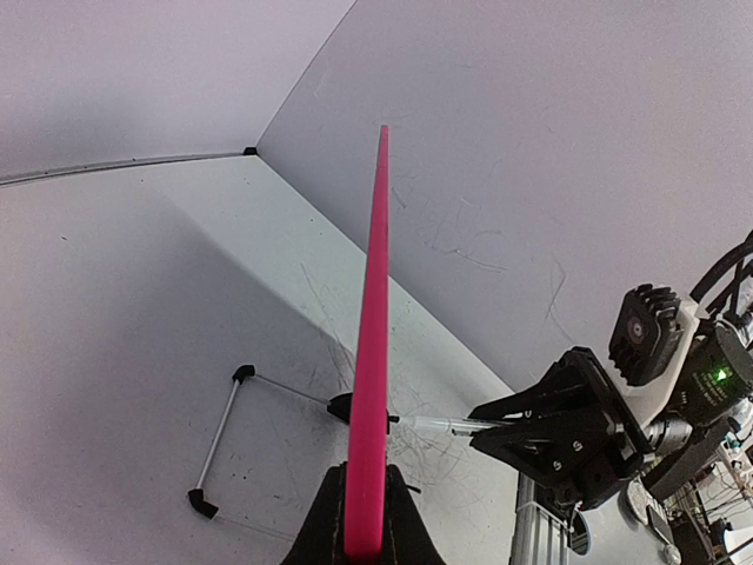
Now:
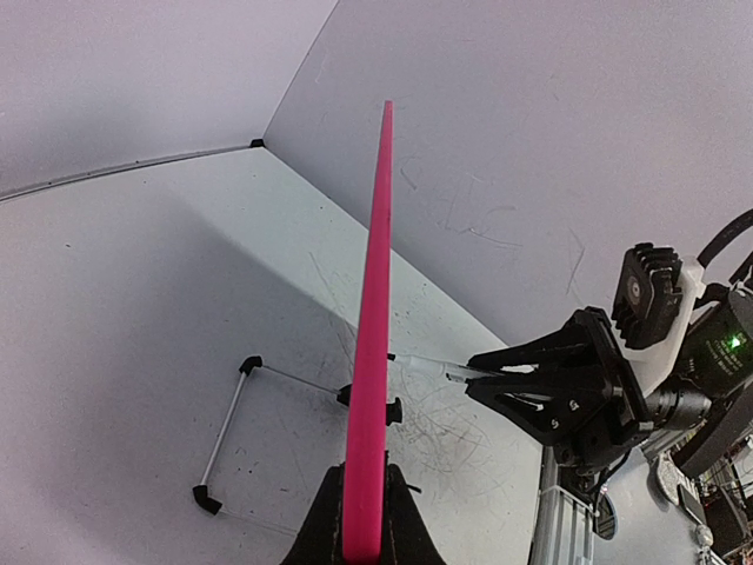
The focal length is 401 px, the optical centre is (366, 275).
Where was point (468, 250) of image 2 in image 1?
[453, 270]
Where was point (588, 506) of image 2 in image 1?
[563, 522]
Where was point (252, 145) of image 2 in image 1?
[245, 152]
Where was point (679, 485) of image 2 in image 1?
[648, 506]
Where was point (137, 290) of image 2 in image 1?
[132, 289]
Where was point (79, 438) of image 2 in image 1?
[72, 437]
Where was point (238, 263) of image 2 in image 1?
[232, 269]
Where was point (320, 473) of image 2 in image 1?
[314, 479]
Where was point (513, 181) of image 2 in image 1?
[501, 206]
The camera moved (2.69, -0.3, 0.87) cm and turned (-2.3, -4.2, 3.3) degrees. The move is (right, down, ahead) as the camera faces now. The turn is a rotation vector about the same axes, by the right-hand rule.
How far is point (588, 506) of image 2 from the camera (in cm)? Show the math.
Match in image 1: (563, 522)
Lens distortion: too large to triangulate
Depth by eye ≈ 44.7 cm
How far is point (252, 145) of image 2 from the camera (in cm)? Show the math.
Match in image 1: (245, 152)
Lens distortion: too large to triangulate
Depth by eye ≈ 76.2 cm
